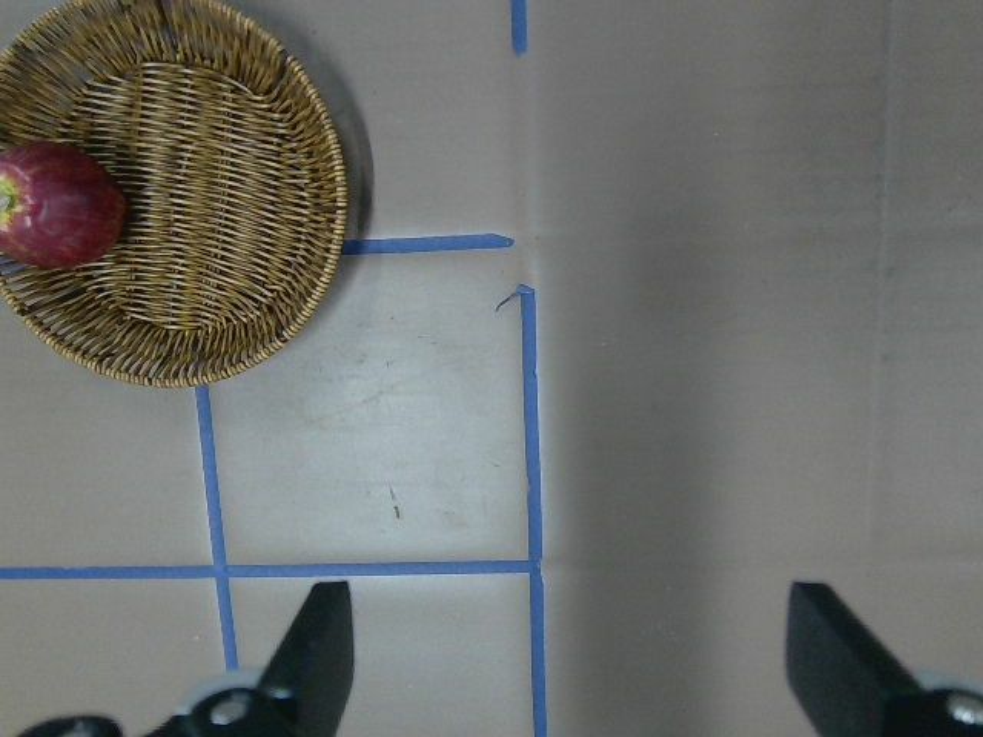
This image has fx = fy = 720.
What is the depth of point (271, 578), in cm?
53.9
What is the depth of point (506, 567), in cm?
52.8
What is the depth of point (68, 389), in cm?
51.8
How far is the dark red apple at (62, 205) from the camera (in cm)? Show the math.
Physical span ≈ 7.5 cm
Endpoints: (62, 145), (62, 266)
Span in pixels = 266 − 145 = 121 px
Depth = focal length × physical span / span in pixels = 720 × 7.5 / 121 = 44.6 cm
